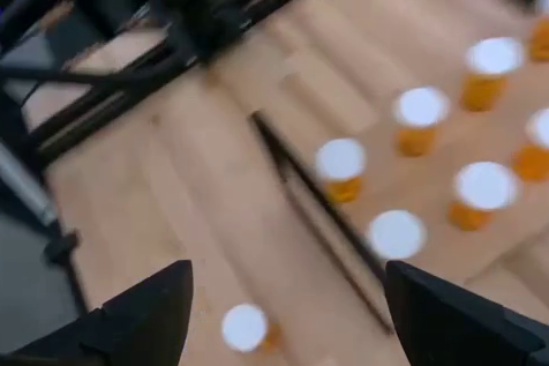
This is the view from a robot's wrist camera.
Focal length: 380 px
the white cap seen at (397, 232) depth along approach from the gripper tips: 20.2 centimetres
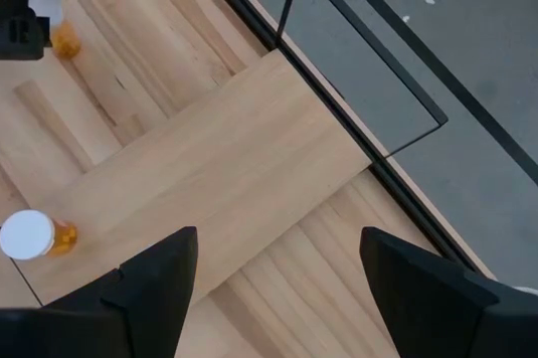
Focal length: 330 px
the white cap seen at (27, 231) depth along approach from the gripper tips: 16.7 centimetres
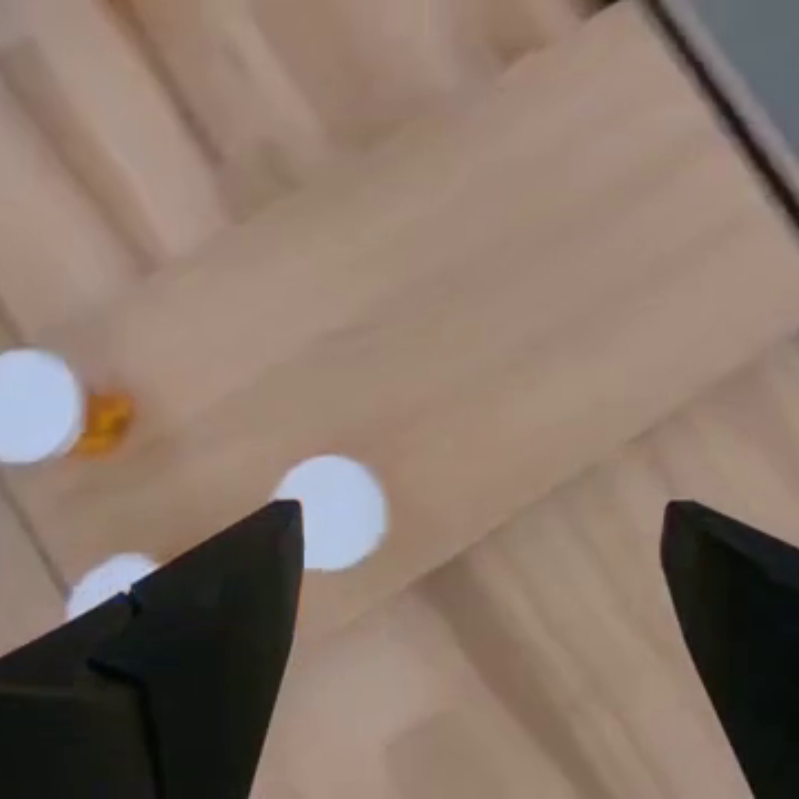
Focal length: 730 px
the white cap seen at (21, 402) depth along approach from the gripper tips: 16.9 centimetres
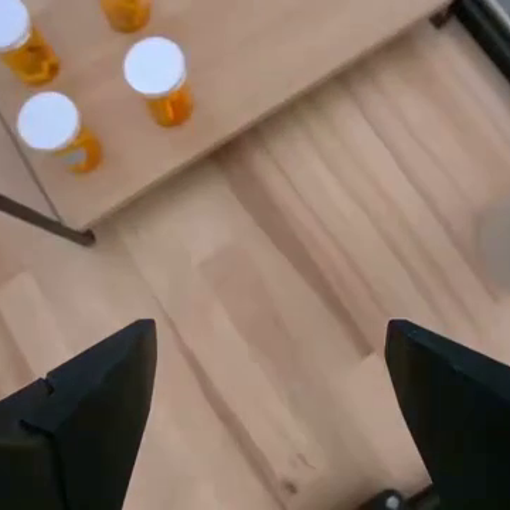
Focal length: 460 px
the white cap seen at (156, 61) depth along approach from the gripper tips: 26.9 centimetres
